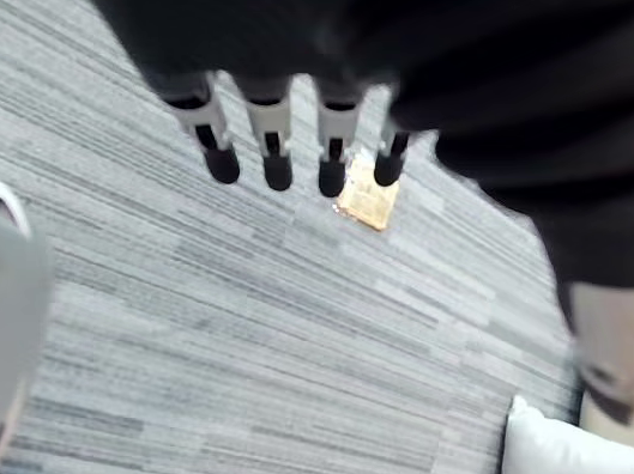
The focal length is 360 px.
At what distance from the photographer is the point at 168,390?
0.533 m

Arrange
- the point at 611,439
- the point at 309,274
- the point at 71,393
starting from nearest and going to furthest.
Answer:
the point at 71,393
the point at 309,274
the point at 611,439

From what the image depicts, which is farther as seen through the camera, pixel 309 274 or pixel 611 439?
pixel 611 439

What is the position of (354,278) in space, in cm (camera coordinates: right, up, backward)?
(7.1, -7.9, -67.7)

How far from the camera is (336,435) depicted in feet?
2.079

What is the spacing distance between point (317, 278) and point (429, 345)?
0.294m

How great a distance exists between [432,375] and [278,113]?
70.8 centimetres

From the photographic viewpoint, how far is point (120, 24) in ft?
0.474

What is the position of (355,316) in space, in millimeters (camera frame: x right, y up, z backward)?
(73, -151, -671)

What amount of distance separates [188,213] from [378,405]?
1.598 ft

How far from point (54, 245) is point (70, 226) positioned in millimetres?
31

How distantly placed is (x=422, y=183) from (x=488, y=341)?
1.293ft

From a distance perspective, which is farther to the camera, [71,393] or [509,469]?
[509,469]

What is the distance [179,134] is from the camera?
57.1 cm

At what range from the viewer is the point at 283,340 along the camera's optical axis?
61.0 cm

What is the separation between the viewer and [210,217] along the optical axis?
1.904 ft

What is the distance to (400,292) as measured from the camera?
2.355 feet

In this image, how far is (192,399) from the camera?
54.5 cm

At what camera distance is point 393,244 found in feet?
2.363

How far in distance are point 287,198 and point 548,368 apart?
0.795 meters

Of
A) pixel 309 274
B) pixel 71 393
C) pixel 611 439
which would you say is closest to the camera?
pixel 71 393

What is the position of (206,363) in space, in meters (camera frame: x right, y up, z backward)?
(-0.169, -0.195, -0.558)

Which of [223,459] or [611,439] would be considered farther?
[611,439]
